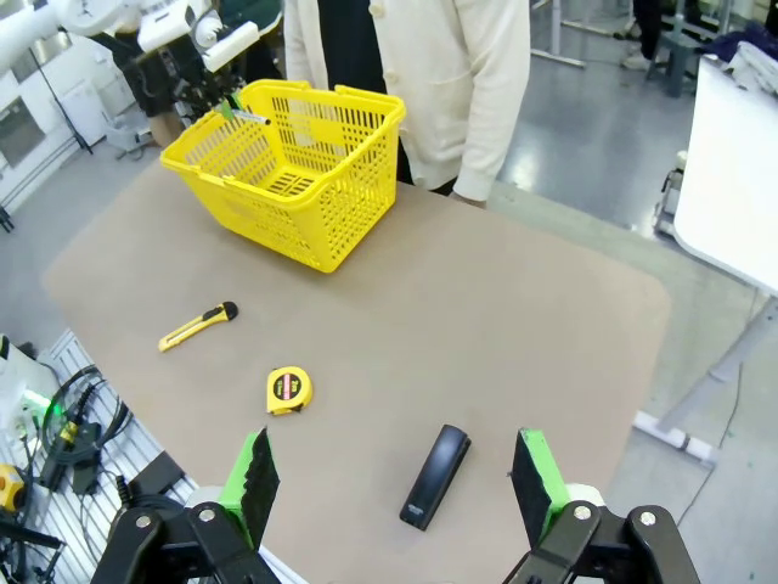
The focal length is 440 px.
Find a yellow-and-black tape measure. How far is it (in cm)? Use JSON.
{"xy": [288, 389], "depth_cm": 54.7}
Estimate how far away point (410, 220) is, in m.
0.71
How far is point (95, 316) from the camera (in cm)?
71.3
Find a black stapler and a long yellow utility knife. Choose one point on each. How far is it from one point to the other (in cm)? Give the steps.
Black stapler: pixel (435, 475), depth ≈ 43.3 cm
Long yellow utility knife: pixel (197, 326), depth ≈ 64.6 cm
Gap in the image plane ≈ 37.8 cm
Depth gap = 64.6 − 43.3 = 21.3 cm
Distance = √(gap in the image plane² + depth gap²) = √(37.8² + 21.3²) = 43.4 cm
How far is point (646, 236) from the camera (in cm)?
177.7
